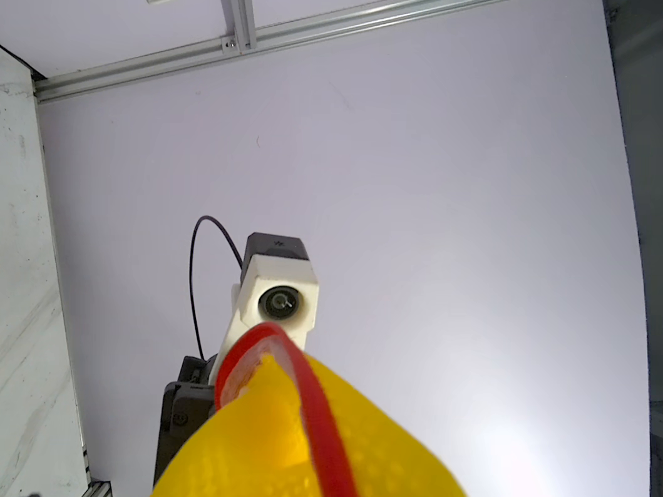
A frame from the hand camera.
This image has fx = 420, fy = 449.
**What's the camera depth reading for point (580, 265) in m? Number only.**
0.802

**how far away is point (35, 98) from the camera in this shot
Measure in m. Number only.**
0.711

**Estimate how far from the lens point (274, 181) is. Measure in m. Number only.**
0.765

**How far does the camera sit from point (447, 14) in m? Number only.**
0.799

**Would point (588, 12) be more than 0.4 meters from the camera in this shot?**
Yes

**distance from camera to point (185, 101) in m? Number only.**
0.753

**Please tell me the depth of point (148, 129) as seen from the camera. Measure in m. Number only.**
0.745

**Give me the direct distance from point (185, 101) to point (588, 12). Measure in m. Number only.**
0.657

